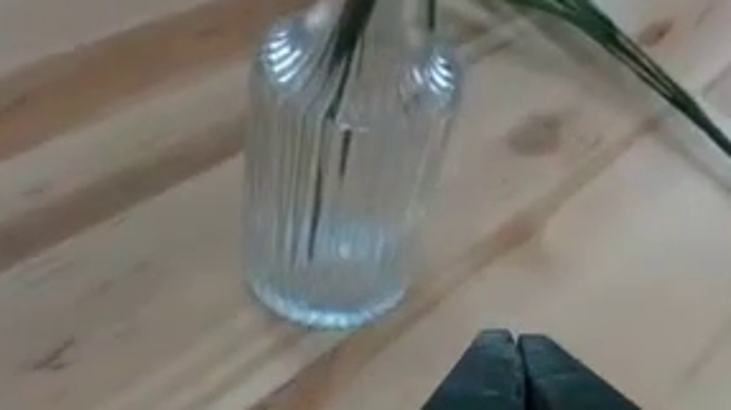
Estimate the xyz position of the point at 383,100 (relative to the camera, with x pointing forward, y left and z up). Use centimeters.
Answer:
(21.7, -0.5, 2.7)

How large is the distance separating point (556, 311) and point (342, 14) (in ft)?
0.467

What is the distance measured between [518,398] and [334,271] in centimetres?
17.3

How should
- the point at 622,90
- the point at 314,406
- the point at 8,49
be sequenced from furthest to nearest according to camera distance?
the point at 622,90, the point at 8,49, the point at 314,406

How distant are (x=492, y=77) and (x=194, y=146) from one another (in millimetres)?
144

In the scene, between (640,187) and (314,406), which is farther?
(640,187)

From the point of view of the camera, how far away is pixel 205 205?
30.3 centimetres

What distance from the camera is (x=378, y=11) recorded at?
0.203 metres

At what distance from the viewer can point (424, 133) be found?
227 millimetres

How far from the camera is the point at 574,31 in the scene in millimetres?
426

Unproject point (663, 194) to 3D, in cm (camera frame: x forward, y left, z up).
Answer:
(34.6, -12.9, 0.4)

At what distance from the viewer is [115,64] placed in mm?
350

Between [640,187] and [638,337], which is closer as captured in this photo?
[638,337]

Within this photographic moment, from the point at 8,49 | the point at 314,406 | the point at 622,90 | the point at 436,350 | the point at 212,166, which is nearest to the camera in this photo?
the point at 314,406

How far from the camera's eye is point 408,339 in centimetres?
27.5

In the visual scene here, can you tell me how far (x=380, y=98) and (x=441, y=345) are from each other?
0.098 metres

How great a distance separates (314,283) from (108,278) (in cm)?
6.9

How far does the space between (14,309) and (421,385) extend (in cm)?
12.8

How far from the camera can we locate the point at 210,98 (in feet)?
1.128

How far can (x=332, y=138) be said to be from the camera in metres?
0.220

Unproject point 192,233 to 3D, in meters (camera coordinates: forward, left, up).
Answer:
(0.294, 0.059, -0.010)

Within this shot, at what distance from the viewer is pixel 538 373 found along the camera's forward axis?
0.089 meters

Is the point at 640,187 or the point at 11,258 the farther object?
the point at 640,187
